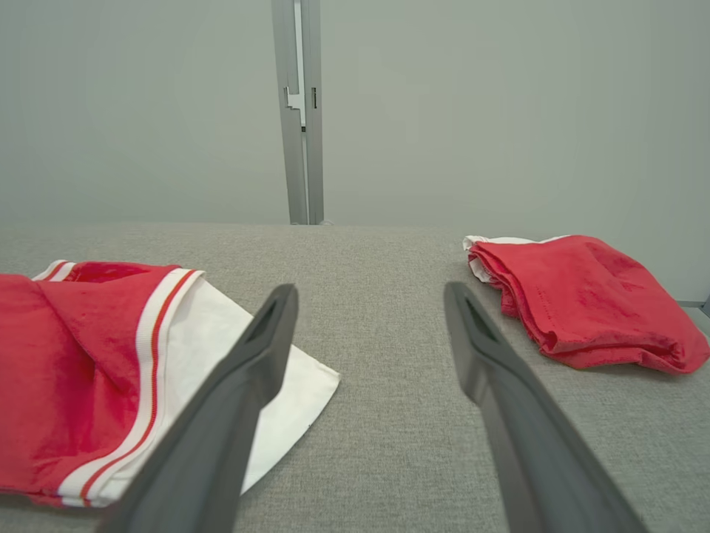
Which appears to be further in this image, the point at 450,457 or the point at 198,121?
the point at 198,121

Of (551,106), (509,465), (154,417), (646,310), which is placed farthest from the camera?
(551,106)

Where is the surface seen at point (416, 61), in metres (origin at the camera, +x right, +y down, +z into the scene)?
(0.108, -0.358, 0.631)

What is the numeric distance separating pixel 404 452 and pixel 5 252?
463mm

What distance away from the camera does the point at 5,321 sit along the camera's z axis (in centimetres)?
19.9

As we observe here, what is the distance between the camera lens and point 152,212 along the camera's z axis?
78.1 cm

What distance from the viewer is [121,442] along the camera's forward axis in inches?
7.60

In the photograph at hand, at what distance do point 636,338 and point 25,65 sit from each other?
98.3cm

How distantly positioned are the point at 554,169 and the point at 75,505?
82.1 cm

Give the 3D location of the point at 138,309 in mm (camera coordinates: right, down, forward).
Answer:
(-128, 25, 214)

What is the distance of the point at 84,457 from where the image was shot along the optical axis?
0.576 feet

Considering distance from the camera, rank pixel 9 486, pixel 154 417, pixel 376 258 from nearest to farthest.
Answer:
pixel 9 486
pixel 154 417
pixel 376 258

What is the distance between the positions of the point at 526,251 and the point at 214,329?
27.2cm

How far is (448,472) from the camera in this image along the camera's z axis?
199 millimetres

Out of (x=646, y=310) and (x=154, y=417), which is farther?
(x=646, y=310)

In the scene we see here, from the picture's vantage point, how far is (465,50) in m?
0.620

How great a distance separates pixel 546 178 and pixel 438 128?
245 millimetres

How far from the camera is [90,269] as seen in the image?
24.2 centimetres

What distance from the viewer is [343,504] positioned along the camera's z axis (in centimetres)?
18.4

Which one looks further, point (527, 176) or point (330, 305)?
point (527, 176)

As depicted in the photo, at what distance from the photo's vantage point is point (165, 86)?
65.5 cm

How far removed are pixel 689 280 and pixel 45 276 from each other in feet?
3.823

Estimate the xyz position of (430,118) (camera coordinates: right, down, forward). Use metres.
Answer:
(0.141, -0.276, 0.678)
